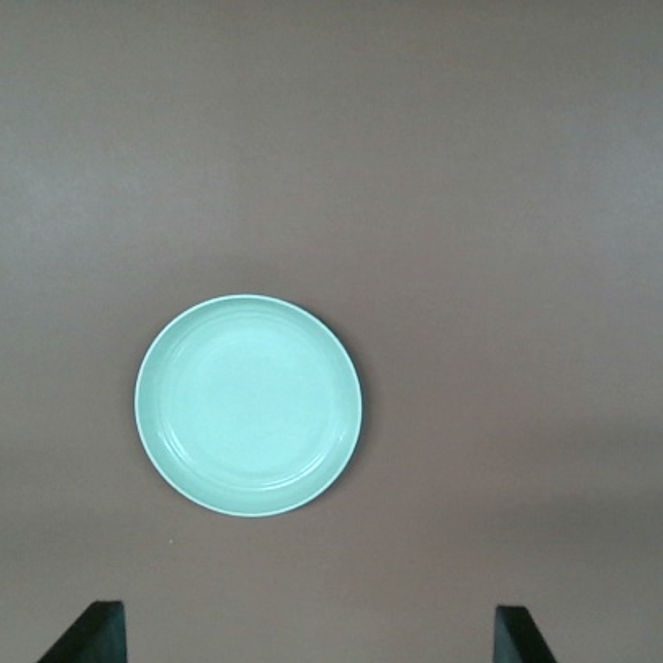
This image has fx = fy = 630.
* **Euclidean distance to the mint-green plate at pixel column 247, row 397 from fingertips:** 42 cm
